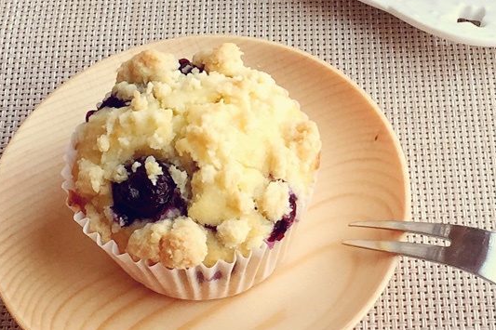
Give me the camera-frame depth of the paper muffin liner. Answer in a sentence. The paper muffin liner appears at a camera distance of 34.7 cm.
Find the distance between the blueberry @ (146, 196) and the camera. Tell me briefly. The blueberry @ (146, 196) is at a depth of 34.8 cm.
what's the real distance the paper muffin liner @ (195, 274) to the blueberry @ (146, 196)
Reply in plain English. Straight-line distance, the paper muffin liner @ (195, 274) to the blueberry @ (146, 196): 2.5 cm.
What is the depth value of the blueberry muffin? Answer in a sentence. In camera coordinates, the blueberry muffin has a depth of 35.4 cm.
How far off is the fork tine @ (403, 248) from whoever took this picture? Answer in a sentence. From where the picture was taken, the fork tine @ (403, 248) is about 35.5 cm away.
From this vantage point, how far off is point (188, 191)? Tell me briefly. Point (188, 191) is at a depth of 35.2 cm.
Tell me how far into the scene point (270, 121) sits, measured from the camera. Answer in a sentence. From the look of it, point (270, 121) is 36.5 cm from the camera.
